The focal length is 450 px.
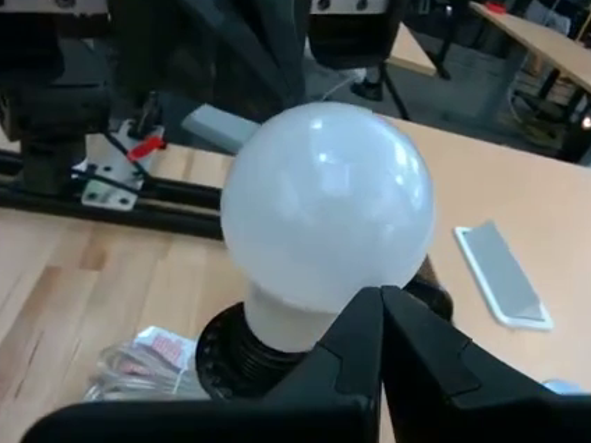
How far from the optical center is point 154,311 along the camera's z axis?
41.9cm

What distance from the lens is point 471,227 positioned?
0.651 metres

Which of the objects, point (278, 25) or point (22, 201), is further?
point (22, 201)

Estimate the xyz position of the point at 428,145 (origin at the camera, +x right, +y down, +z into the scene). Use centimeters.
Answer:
(25.8, -14.7, 85.6)

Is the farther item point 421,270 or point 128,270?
point 421,270

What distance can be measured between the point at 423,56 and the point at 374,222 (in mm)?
1464

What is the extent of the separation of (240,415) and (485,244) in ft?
2.050

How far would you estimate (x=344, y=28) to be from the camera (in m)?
0.232

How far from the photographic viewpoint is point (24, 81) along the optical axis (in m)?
0.184

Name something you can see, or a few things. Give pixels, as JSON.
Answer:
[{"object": "black socket", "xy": [252, 357]}]

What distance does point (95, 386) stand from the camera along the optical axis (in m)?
0.352

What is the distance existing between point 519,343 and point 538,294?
116 mm

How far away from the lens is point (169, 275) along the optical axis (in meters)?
0.457

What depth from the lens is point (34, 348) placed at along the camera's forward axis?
368mm

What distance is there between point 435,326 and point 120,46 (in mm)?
152

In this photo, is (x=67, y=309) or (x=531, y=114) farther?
(x=531, y=114)

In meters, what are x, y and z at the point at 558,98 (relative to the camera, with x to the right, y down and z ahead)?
(2.123, -1.001, 3.439)

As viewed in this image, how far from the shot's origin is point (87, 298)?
1.362 ft
